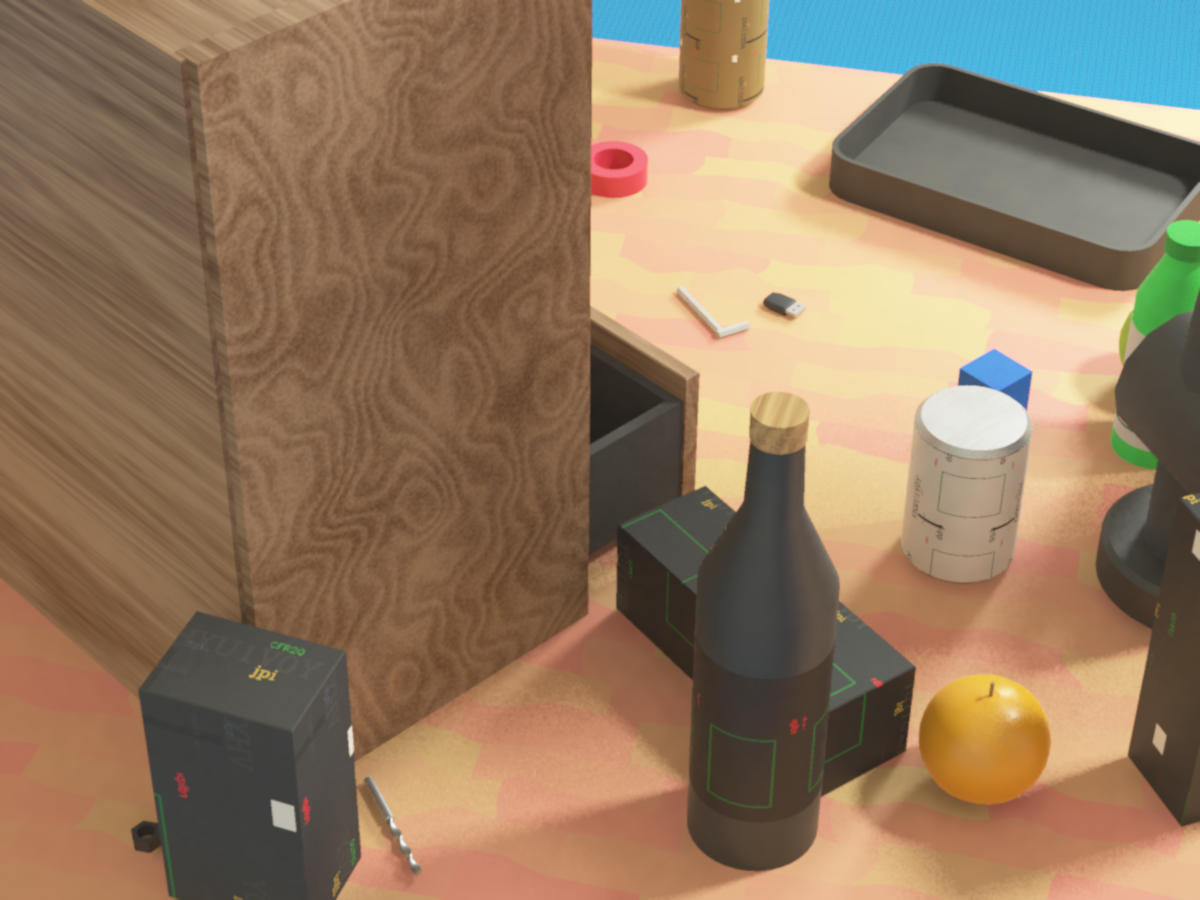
3D dist the plug at (783, 304) to the nut at (145, 831) (feet):
2.1
the nut at (145, 831) distance to camera (feet):
4.7
range to the can at (965, 484) (feet):
5.1
